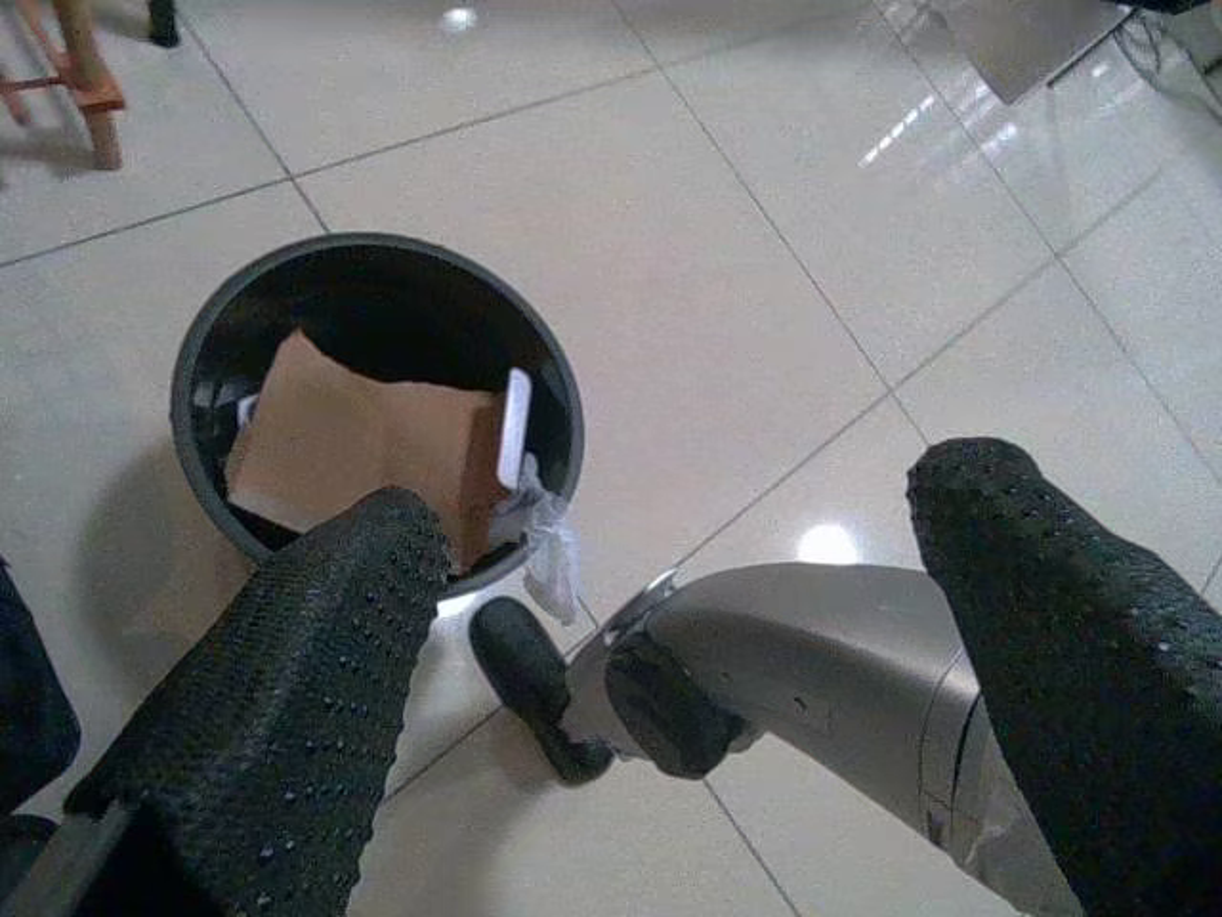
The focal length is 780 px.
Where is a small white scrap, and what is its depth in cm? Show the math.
Location: (514, 425)
Opposite edges: (508, 487), (521, 369)
Span in pixels = √((521 − 508)² + (487 − 369)²) = 119 px
Real span ≈ 8.2 cm
Distance from the camera = focal length × real span / span in pixels = 780 × 8.2 / 119 = 53.7 cm
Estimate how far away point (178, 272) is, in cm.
67.3
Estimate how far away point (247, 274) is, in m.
0.46
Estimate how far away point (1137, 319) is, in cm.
128.9
